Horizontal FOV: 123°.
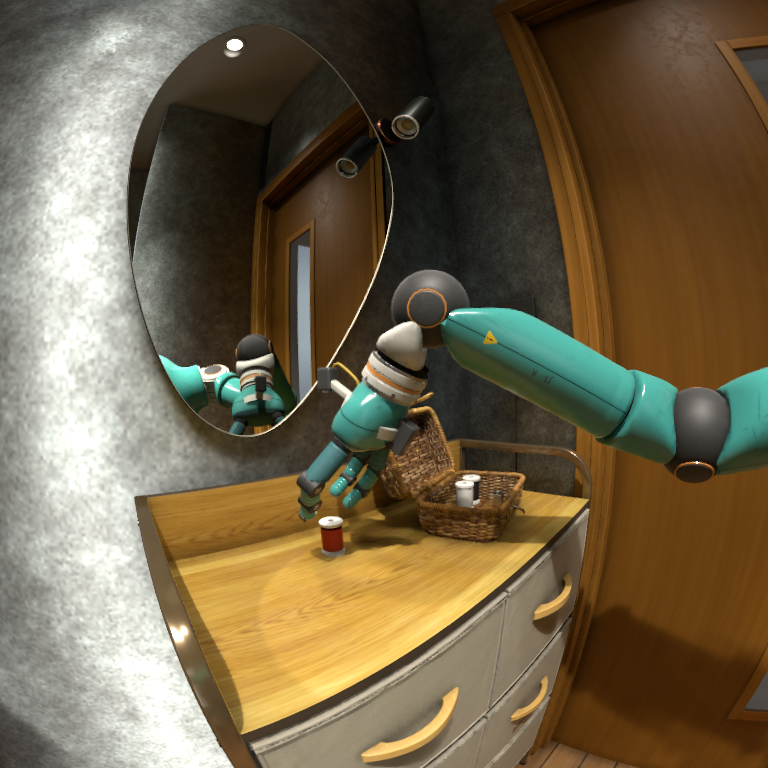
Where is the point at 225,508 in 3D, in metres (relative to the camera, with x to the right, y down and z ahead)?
(-0.191, 0.150, 0.385)

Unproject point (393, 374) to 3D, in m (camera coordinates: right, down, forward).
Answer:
(0.008, -0.008, 0.311)

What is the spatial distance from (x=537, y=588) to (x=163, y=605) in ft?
1.285

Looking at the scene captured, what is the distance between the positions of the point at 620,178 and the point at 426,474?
65.7 centimetres

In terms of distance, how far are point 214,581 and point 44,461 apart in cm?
23.3

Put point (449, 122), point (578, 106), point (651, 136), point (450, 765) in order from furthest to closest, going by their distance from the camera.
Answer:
point (449, 122)
point (578, 106)
point (651, 136)
point (450, 765)

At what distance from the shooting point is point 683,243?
0.429 m

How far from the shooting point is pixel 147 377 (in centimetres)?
35.0

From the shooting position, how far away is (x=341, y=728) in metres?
0.166

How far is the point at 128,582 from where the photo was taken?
30.9 centimetres

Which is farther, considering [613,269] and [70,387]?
[613,269]

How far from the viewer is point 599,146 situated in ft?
1.682

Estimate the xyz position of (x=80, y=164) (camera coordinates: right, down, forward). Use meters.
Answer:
(-0.374, -0.271, 0.268)

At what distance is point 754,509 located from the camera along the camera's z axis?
337 millimetres

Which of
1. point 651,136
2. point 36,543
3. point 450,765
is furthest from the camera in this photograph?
point 651,136

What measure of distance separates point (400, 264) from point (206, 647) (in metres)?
0.620

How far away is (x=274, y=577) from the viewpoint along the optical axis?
325 millimetres

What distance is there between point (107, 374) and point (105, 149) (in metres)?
0.293

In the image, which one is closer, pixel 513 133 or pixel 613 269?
pixel 613 269

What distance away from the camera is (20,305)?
240mm

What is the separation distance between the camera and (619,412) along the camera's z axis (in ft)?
0.866

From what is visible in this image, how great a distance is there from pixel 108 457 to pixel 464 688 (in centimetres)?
45.2

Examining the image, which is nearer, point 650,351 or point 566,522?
point 566,522
